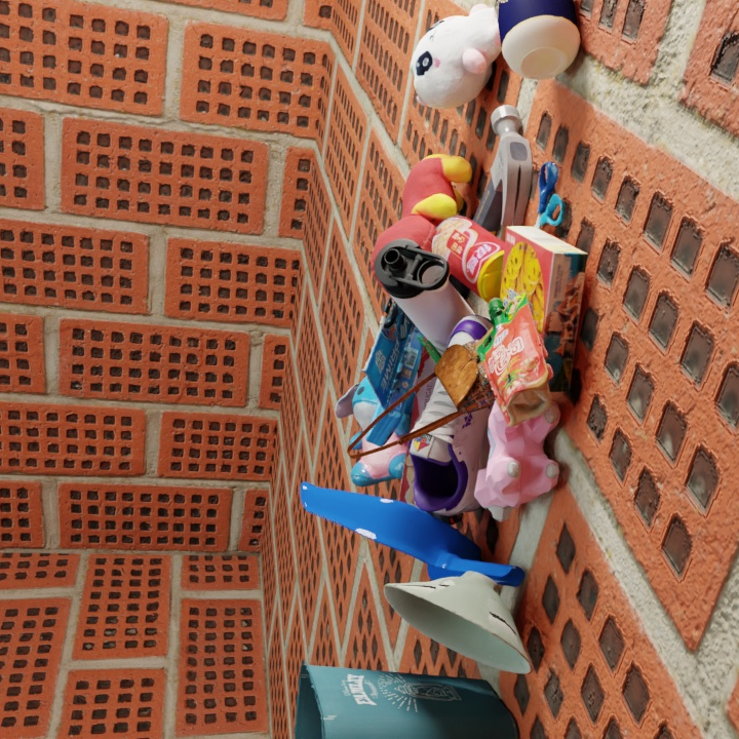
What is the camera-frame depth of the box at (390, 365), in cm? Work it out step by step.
Opposite edges: (401, 309), (376, 445)
Real size across the view ≈ 19.9 cm
Size in pixels = √((401 − 376)² + (445 − 309)²) = 138 px
Focal length ≈ 940 px
Distance = focal length × real size / size in pixels = 940 × 19.9 / 138 = 135.6 cm
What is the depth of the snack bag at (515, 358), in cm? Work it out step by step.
Opposite edges: (494, 298), (533, 418)
Real size across the view ≈ 12.5 cm
Size in pixels = √((533 − 494)² + (418 − 298)²) = 126 px
Distance = focal length × real size / size in pixels = 940 × 12.5 / 126 = 93.3 cm
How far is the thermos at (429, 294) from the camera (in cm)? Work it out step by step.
Opposite edges: (386, 243), (456, 324)
Real size across the view ≈ 12.9 cm
Size in pixels = √((456 − 386)² + (324 − 243)²) = 107 px
Distance = focal length × real size / size in pixels = 940 × 12.9 / 107 = 113.3 cm
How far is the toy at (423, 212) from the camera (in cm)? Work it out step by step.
Opposite edges: (427, 156), (376, 259)
Real size across the view ≈ 15.4 cm
Size in pixels = √((427 − 376)² + (259 − 156)²) = 115 px
Distance = focal length × real size / size in pixels = 940 × 15.4 / 115 = 125.9 cm
